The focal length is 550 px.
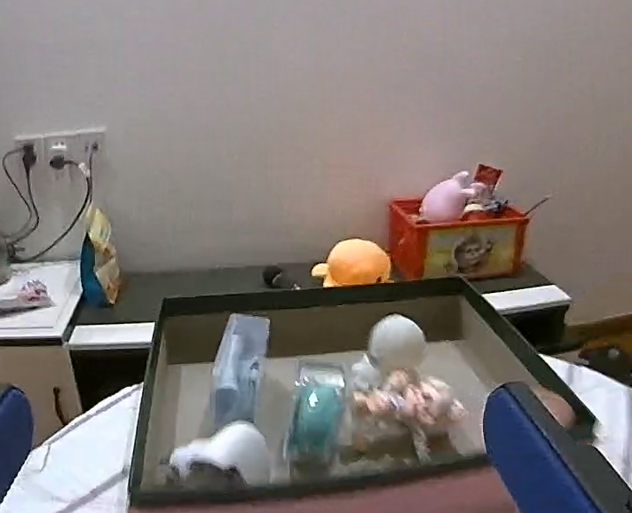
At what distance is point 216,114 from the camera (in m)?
1.300

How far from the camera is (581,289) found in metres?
1.720

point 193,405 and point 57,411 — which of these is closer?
point 193,405

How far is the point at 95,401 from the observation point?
3.694 ft

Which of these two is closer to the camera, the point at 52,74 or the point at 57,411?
the point at 57,411

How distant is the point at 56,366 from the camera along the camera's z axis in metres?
1.039

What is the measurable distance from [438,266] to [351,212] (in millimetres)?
286

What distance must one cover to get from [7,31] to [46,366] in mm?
822

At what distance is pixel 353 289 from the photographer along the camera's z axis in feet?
1.594

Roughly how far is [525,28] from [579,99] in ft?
0.936

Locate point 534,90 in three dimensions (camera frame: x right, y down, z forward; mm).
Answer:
(641, -467, 1440)

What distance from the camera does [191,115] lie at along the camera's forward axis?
128.8 cm

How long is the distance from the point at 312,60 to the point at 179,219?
0.527 metres

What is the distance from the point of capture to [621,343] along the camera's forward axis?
1760 millimetres

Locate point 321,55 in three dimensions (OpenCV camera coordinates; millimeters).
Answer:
(21, -497, 1297)

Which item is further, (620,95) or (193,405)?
(620,95)

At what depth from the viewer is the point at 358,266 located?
3.920 feet

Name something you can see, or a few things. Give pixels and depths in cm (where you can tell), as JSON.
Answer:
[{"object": "white cup", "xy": [235, 451], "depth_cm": 29.2}, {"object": "clear blue pack", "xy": [241, 368]}, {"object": "teal tape roll", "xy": [319, 415], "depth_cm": 33.8}, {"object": "white figurine", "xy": [398, 346], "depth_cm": 38.5}]
